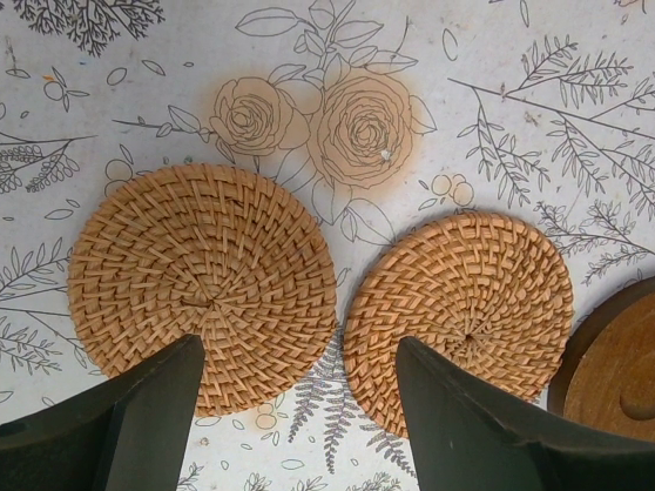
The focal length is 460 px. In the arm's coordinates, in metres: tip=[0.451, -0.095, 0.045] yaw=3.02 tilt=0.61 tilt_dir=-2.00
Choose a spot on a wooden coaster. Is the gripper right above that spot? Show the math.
Wooden coaster: pixel (620, 372)
Going straight down, the gripper lands at: (283, 314)
Offset right in the picture ≈ 0.162 m
Offset up in the picture ≈ -0.040 m
Picture right, in the arm's axes = (cos(yaw), sin(yaw)) = (cos(3.02), sin(3.02)) = (-0.993, 0.121)
Picture up, in the arm's axes = (-sin(yaw), cos(yaw)) = (-0.121, -0.993)
Move = offset right × picture right + offset up × picture up = 0.162 × (-0.993, 0.121) + (-0.040) × (-0.121, -0.993) = (-0.156, 0.059) m
New position = tip + move = (0.451, -0.095) + (-0.156, 0.059) = (0.295, -0.036) m
Length of the move = √((-0.156)² + 0.059²) = 0.167 m
Lined up (within 0.02 m)? 0.167 ≥ 0.02, so no
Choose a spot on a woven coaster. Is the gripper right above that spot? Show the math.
Woven coaster: pixel (208, 251)
Going straight down, the gripper lands at: (283, 314)
Offset right in the picture ≈ -0.026 m
Offset up in the picture ≈ 0.026 m
Picture right, in the arm's axes = (cos(yaw), sin(yaw)) = (cos(3.02), sin(3.02)) = (-0.993, 0.121)
Picture up, in the arm's axes = (-sin(yaw), cos(yaw)) = (-0.121, -0.993)
Move = offset right × picture right + offset up × picture up = -0.026 × (-0.993, 0.121) + 0.026 × (-0.121, -0.993) = (0.023, -0.029) m
New position = tip + move = (0.451, -0.095) + (0.023, -0.029) = (0.474, -0.124) m
Length of the move = √(0.023² + (-0.029)²) = 0.037 m
Lined up (within 0.02 m)? 0.037 ≥ 0.02, so no
